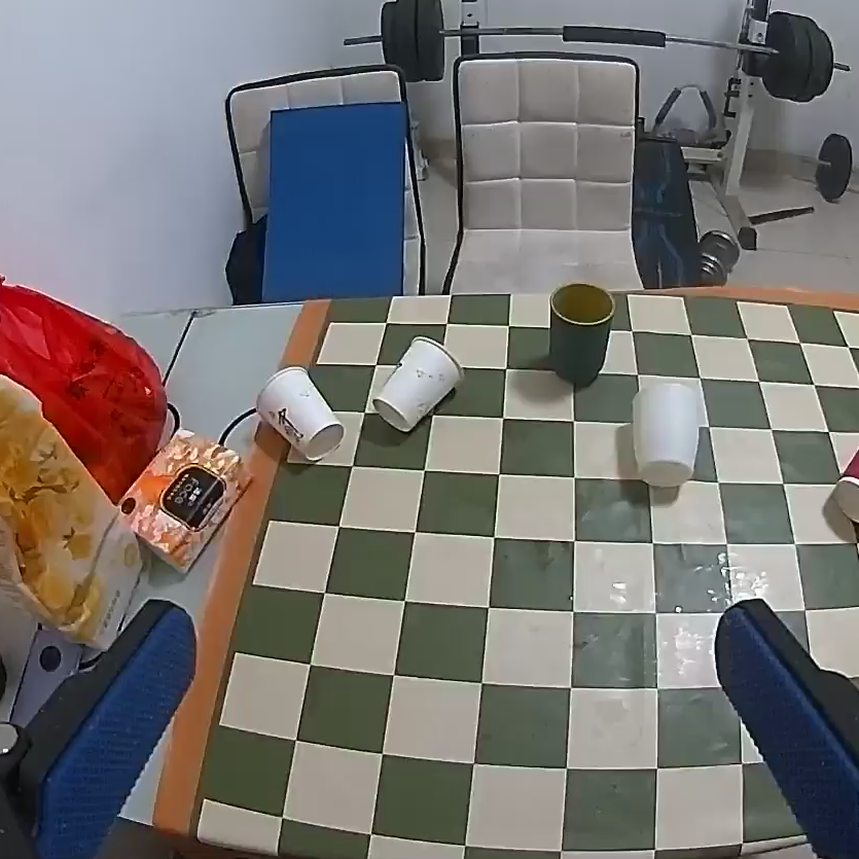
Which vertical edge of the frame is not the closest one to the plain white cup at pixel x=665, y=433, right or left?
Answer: left
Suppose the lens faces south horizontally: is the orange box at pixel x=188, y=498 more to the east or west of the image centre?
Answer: east
